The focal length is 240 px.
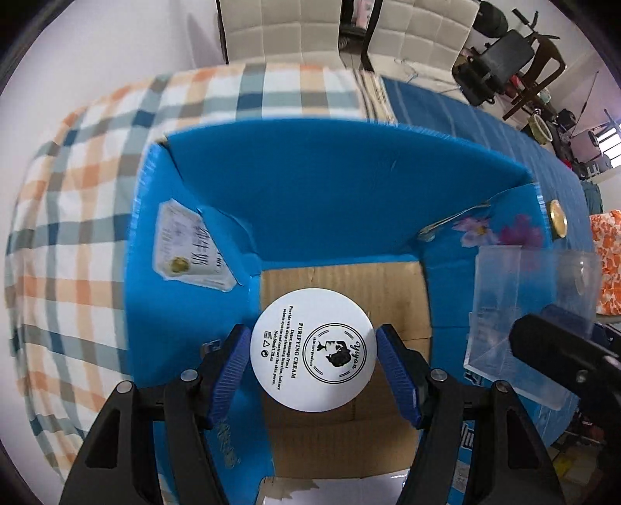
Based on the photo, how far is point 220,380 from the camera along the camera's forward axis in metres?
0.074

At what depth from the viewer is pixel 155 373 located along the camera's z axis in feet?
0.283

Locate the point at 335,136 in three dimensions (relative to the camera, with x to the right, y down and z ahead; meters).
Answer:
(0.011, -0.063, 0.104)

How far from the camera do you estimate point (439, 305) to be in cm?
18.7

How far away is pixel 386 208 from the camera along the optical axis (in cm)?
15.3

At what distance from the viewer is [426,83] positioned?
629mm

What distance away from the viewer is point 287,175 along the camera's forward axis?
12.3 cm

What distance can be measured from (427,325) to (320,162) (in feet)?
0.576

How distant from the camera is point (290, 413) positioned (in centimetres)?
19.3

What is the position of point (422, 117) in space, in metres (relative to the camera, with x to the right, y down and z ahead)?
(0.141, -0.188, 0.238)

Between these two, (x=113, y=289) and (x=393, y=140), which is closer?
(x=393, y=140)

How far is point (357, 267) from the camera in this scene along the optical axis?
207 millimetres

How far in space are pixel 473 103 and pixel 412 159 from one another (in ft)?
5.826

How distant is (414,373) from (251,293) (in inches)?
5.91

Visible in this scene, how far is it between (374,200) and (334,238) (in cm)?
4.7

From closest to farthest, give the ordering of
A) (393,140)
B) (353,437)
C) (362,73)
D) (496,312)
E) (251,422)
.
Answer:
(393,140) → (496,312) → (251,422) → (353,437) → (362,73)

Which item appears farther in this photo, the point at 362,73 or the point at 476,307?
the point at 362,73
